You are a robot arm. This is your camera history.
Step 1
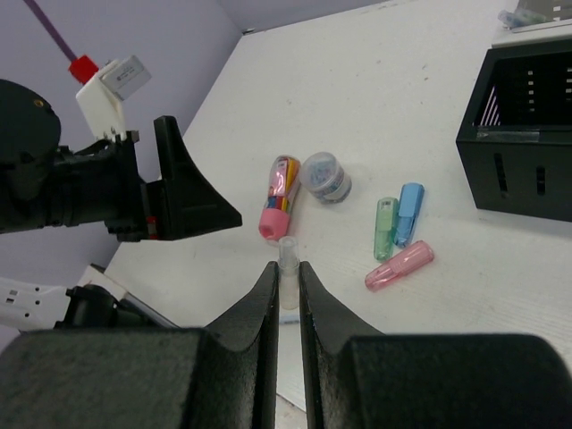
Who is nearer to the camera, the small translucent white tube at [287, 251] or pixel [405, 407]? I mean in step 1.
Pixel [405, 407].
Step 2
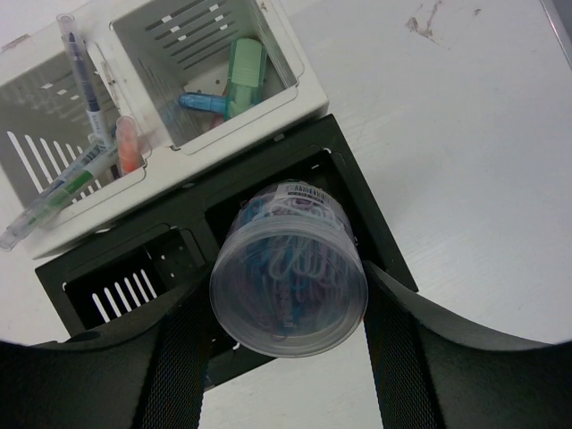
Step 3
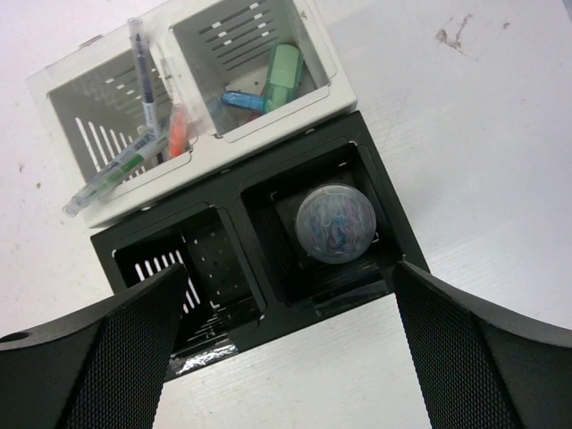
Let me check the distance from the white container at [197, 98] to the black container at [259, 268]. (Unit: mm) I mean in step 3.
Around 110 mm.
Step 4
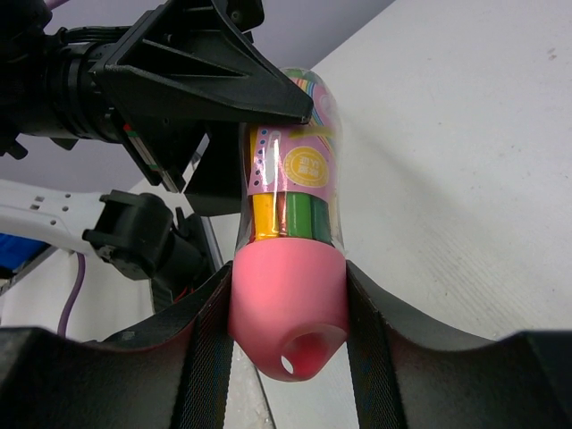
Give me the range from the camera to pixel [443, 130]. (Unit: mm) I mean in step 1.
Around 470 mm.
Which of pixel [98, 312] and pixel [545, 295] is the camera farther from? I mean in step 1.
Pixel [98, 312].
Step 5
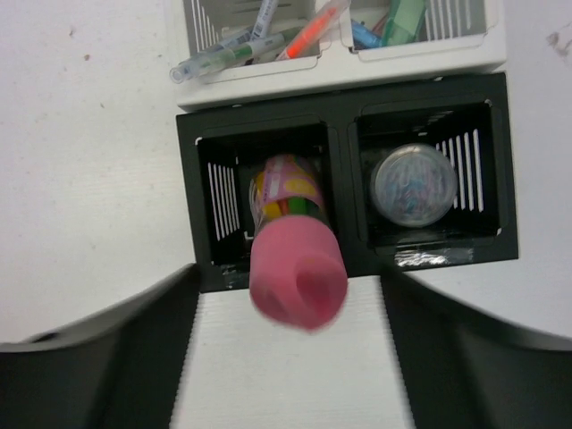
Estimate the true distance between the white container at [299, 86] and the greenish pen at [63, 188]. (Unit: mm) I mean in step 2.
Around 143 mm.
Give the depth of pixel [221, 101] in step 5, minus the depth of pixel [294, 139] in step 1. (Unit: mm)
-425 mm.
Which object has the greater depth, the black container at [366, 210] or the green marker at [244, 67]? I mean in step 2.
The green marker.
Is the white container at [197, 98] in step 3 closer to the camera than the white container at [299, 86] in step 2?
No.
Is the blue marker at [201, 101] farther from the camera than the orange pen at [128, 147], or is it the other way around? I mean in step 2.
The blue marker.
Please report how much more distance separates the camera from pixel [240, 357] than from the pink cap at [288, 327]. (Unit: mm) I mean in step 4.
Around 277 mm.
